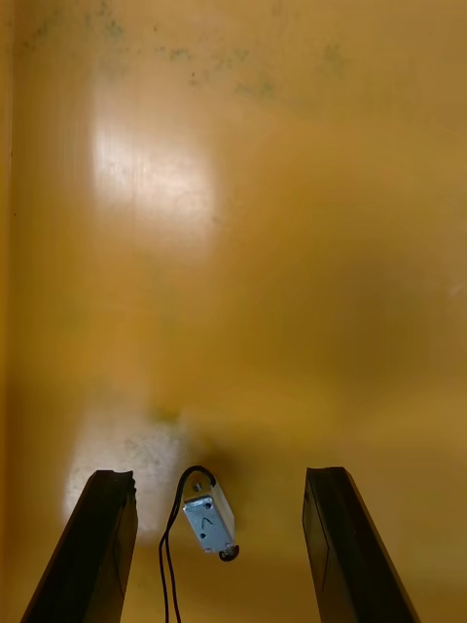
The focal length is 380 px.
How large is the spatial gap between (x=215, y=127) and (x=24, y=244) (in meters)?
0.064

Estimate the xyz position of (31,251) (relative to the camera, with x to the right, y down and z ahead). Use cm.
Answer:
(-5.6, -1.5, 11.1)

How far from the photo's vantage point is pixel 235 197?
106 millimetres

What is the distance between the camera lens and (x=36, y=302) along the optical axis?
11.5 centimetres

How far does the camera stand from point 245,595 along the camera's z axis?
136 millimetres

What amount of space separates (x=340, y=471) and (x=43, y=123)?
0.121 metres

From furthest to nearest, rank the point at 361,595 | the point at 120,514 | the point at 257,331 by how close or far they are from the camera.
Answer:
1. the point at 257,331
2. the point at 120,514
3. the point at 361,595

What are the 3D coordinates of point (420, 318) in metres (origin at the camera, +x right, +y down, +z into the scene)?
(0.057, 0.005, 0.111)

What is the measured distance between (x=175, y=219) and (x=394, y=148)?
6.2cm

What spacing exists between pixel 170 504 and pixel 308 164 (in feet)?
0.381

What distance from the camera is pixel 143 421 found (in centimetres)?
12.2

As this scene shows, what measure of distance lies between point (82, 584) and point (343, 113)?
0.120 m

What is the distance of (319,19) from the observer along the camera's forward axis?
9.5 cm

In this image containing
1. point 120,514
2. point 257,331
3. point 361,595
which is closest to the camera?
point 361,595

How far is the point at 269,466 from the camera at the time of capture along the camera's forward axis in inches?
4.87

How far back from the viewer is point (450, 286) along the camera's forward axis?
10.9 cm

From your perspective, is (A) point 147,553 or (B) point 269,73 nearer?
(B) point 269,73

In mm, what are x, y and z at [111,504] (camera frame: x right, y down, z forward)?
(-26, 47, 88)

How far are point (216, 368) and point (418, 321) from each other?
0.061 metres

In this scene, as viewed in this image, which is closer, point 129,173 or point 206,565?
point 129,173

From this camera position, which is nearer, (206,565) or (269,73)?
(269,73)

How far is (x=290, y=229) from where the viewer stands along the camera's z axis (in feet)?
0.352

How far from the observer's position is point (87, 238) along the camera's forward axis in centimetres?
11.0
